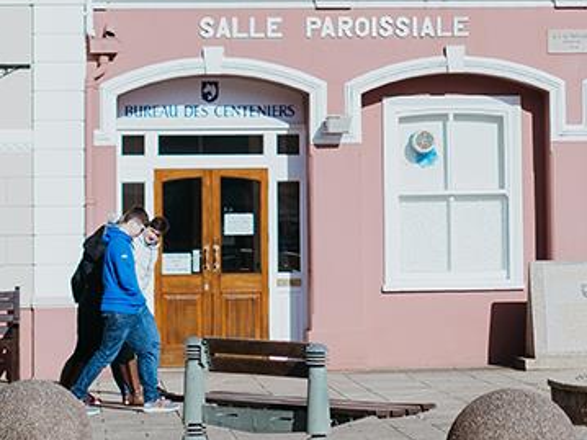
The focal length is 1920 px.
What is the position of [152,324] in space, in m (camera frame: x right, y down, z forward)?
(-1.14, 0.85, 15.81)

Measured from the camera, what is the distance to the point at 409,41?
20.7 metres

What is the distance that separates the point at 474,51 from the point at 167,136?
11.4 ft

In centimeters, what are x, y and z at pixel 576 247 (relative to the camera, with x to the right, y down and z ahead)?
(308, 30, 2079)

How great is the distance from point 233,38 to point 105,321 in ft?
19.0

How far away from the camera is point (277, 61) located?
20.7 meters

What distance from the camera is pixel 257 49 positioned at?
20.7m

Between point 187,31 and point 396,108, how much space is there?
242 cm

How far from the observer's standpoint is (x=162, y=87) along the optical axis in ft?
68.9

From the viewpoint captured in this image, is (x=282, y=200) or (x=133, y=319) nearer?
(x=133, y=319)

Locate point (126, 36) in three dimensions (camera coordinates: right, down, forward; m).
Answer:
(-1.76, -1.94, 20.59)

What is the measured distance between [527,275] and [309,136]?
9.17 ft

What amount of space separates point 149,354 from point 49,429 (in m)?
5.46

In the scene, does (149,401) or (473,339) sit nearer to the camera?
(149,401)

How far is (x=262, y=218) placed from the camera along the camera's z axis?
2119 cm

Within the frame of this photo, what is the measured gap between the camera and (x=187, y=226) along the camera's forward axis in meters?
21.2

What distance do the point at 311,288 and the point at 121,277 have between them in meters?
5.44

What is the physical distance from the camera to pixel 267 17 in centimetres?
2070

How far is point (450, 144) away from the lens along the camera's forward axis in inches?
831

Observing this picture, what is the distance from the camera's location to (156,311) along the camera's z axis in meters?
21.1

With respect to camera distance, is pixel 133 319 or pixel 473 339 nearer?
pixel 133 319
